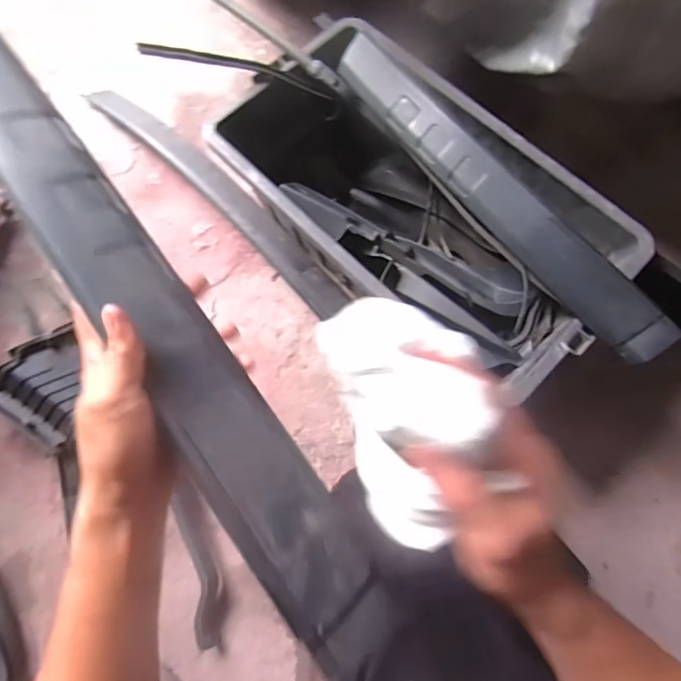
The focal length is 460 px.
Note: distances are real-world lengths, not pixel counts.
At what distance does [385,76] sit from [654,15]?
1.104ft

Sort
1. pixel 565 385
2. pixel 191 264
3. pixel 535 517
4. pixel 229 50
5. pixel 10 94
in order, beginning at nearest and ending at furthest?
pixel 535 517 → pixel 10 94 → pixel 565 385 → pixel 191 264 → pixel 229 50

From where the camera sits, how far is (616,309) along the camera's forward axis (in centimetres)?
51.7

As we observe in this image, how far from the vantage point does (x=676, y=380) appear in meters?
0.723

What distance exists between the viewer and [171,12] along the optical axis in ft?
3.305

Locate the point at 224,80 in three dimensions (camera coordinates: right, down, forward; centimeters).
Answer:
(-25.4, -57.1, 98.7)

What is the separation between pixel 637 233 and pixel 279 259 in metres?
0.551

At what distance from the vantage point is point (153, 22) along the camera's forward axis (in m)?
1.004

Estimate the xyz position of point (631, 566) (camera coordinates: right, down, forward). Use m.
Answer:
(0.442, 0.340, 0.700)

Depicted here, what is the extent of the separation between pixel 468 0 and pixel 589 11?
0.205m

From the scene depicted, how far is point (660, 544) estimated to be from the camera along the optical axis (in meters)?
0.712

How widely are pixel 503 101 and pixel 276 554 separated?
1.039 metres

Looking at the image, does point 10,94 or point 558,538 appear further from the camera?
point 558,538

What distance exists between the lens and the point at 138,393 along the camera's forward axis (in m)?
0.315

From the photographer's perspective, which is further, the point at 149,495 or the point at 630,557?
the point at 630,557

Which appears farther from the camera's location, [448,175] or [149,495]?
[448,175]

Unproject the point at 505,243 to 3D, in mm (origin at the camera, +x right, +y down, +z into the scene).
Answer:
(216, -128, 586)

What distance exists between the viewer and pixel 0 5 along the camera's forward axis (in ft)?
3.325

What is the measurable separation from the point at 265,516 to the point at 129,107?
3.053ft

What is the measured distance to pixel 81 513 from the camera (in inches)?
12.31

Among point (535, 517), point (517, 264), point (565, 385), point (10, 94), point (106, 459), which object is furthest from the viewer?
point (565, 385)

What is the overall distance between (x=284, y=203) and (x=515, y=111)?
664mm

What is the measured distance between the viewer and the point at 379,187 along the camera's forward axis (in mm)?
842
